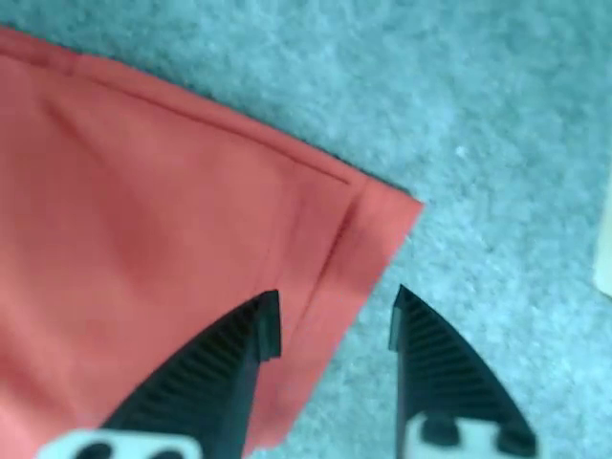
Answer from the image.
Is pixel column 95, row 311 nearer to the camera than pixel column 113, row 431, or the other way round?
pixel column 113, row 431
Now determine: pixel column 71, row 417 or the red shirt seen at column 144, row 191, which is farther from the camera?
pixel column 71, row 417
From where this photo was taken, how far away is pixel column 51, row 138 in millimeters? Write numbers in words.
one hundred twenty-four millimetres
How do pixel column 597, row 261 and pixel column 402, row 27 compare, which is closer to the camera?
pixel column 402, row 27
Compute the depth of pixel column 141, row 140 in camera coordinates. I need it in millimeters. Write numbers in words.
one hundred twenty-four millimetres
